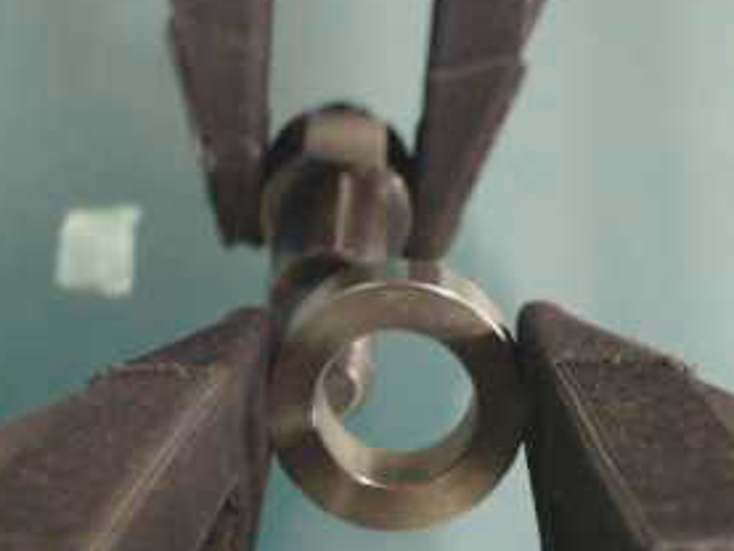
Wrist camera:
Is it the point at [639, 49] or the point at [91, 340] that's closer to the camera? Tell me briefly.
Going with the point at [91, 340].

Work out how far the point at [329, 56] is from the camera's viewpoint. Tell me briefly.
The depth is 28.8 centimeters.

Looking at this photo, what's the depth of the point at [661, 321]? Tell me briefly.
It's 27.7 centimeters away.

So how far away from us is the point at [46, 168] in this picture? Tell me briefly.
The point at [46, 168] sits about 27.2 centimeters away.

